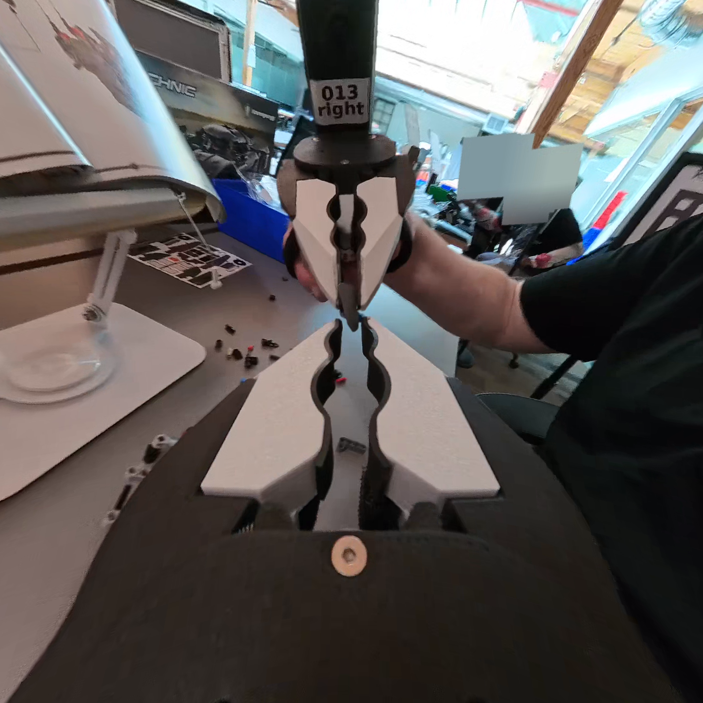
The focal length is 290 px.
The point at (434,163) sits 2.87 m from the camera.
Of the two, the point at (627,136) and the point at (69,482), the one nearest the camera is the point at (69,482).
Looking at the point at (354,396) and the point at (666,156), the one further back is the point at (666,156).
Relative to the camera, the point at (648,203) sits at a depth of 0.73 m.
The depth of the point at (696,137) is 2.86 m.
